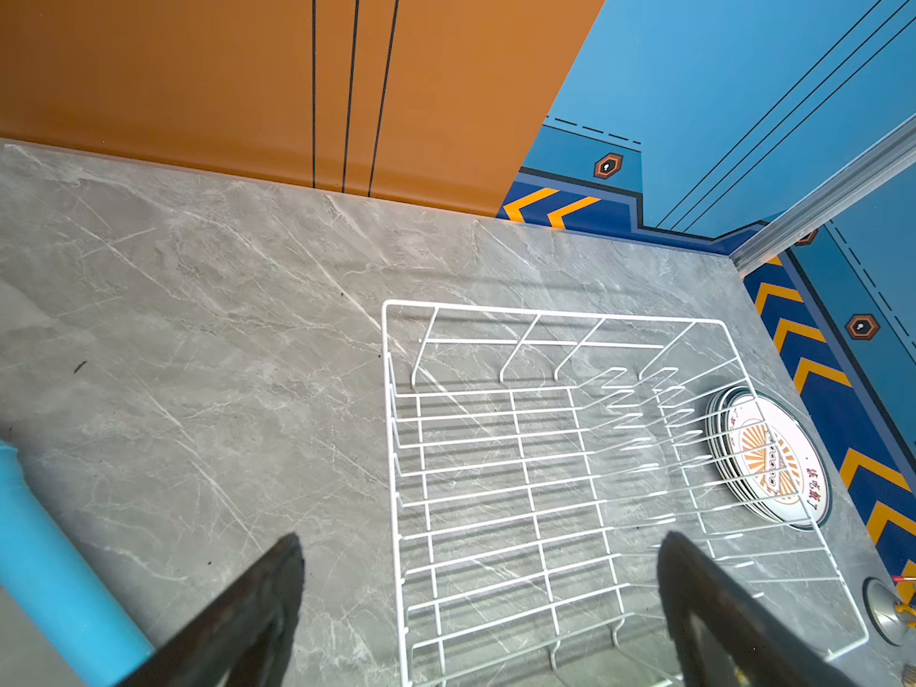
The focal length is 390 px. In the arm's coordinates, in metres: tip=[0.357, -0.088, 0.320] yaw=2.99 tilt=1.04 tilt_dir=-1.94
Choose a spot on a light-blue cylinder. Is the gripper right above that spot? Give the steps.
Light-blue cylinder: pixel (86, 611)
Spot straight below the gripper: (354, 578)
Offset right in the image ≈ -0.170 m
Offset up in the image ≈ -0.018 m
Image right, in the arm's axes = (cos(yaw), sin(yaw)) = (cos(2.99), sin(2.99)) = (-0.989, 0.151)
Image up, in the arm's axes = (-sin(yaw), cos(yaw)) = (-0.151, -0.989)
Move = offset right × image right + offset up × image up = -0.170 × (-0.989, 0.151) + (-0.018) × (-0.151, -0.989) = (0.171, -0.008) m
Target = tip + move = (0.357, -0.088) + (0.171, -0.008) = (0.528, -0.096) m
Length of the move = √(0.171² + (-0.008)²) = 0.171 m
Lined up (within 0.02 m)? 0.171 ≥ 0.02, so no
